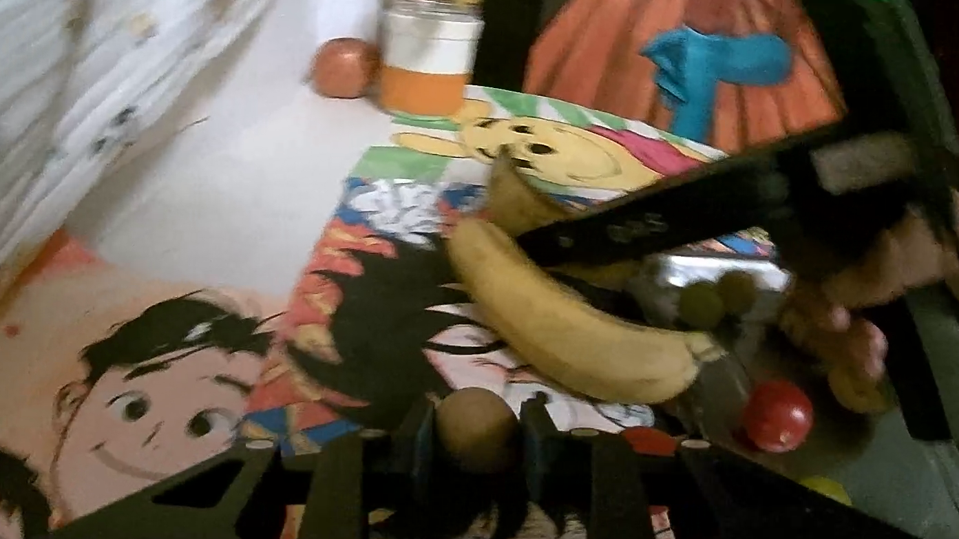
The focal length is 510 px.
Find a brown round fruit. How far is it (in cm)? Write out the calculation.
Position in the image: (477, 425)
Opposite edges: (477, 388), (477, 473)
Size in the image = 473 − 388 = 85 px
True size ≈ 2.5 cm
Depth = focal length × true size / size in the image = 510 × 2.5 / 85 = 15.0 cm
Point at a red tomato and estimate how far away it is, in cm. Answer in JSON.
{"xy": [779, 412], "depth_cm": 17.3}
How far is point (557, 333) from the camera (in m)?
0.189
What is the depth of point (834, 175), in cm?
13.2
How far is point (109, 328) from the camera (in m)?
0.175
